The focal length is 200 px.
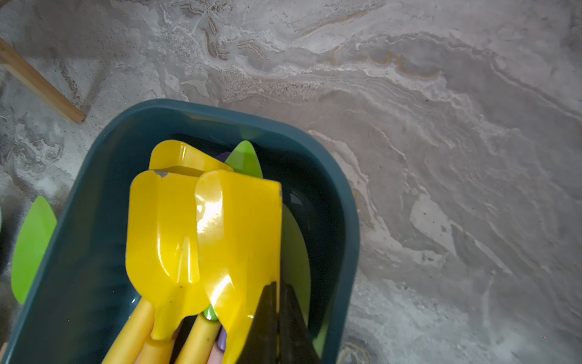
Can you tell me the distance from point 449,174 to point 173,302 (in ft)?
0.634

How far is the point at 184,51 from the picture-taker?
214mm

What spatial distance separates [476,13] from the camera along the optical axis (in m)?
0.151

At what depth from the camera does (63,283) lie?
128 millimetres

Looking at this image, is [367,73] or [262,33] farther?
[262,33]

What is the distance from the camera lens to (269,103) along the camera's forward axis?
17.9 centimetres

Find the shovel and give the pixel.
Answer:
[239,227]

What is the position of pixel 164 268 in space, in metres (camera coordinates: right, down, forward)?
(-0.068, 0.049, 0.121)

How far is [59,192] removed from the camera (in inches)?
8.75

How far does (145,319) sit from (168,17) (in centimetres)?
27.6

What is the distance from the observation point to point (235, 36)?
0.201m

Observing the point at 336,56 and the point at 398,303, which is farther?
the point at 336,56

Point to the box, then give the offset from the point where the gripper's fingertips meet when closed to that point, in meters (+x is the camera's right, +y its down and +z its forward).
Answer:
[94, 195], offset (-0.119, -0.041, 0.035)

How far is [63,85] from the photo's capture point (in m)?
0.254

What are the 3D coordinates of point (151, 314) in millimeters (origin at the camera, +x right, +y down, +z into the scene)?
(-82, 81, 131)

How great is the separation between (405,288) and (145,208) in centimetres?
16.7

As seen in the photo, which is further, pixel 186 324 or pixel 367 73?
pixel 367 73

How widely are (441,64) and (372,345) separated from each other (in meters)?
0.189

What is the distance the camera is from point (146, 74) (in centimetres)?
22.1
